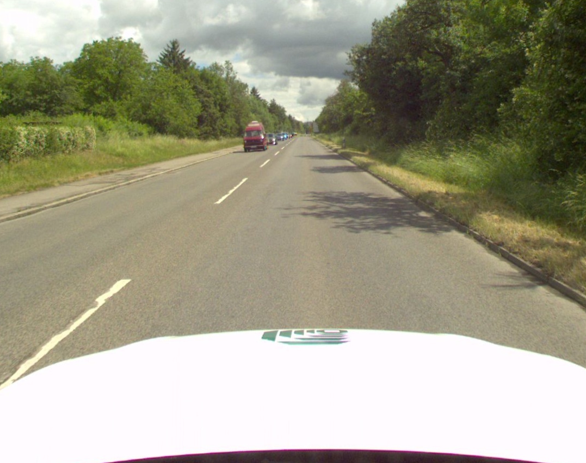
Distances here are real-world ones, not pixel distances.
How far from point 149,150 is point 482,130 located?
82.9ft

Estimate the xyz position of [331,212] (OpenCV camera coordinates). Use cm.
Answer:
(71, -38, 994)

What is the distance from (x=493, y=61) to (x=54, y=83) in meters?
41.9

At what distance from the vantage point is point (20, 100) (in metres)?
46.5

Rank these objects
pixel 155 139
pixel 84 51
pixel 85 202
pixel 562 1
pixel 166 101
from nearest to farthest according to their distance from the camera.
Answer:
pixel 562 1
pixel 85 202
pixel 155 139
pixel 166 101
pixel 84 51

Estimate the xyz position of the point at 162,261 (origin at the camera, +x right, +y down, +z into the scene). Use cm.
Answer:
(-153, 31, 637)

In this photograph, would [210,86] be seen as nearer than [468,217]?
No

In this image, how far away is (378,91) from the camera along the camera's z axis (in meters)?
28.8

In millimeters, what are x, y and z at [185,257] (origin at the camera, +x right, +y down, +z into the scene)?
(-1307, 283, 6638)

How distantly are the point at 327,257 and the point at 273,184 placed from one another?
8.94m

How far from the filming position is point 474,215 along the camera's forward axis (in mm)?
8194

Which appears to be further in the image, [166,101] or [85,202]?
[166,101]

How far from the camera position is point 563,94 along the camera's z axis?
11089 millimetres

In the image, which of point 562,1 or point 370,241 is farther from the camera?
point 562,1

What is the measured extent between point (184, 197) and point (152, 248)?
20.0ft

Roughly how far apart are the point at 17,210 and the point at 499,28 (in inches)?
744

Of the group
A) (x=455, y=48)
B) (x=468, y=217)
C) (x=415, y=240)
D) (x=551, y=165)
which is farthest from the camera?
(x=455, y=48)

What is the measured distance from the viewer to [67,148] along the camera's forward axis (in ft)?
88.7

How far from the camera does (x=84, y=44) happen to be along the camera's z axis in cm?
6518

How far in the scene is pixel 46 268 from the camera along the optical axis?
643 centimetres

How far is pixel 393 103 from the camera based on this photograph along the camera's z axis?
1097 inches

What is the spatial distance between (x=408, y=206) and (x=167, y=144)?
37.3 metres

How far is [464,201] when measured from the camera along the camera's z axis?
33.6 ft
